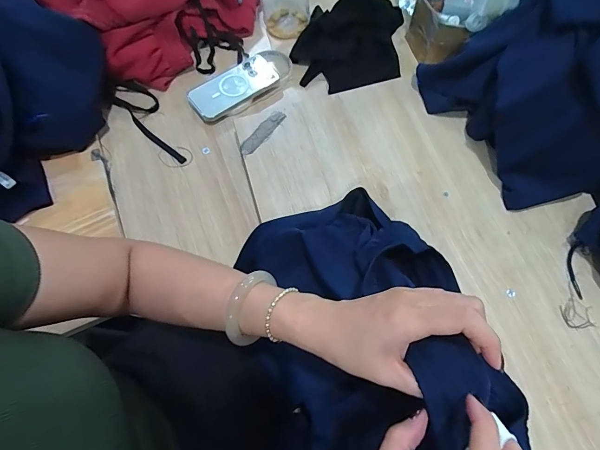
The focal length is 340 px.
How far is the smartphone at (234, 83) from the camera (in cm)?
62.9
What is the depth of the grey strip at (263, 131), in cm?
56.0
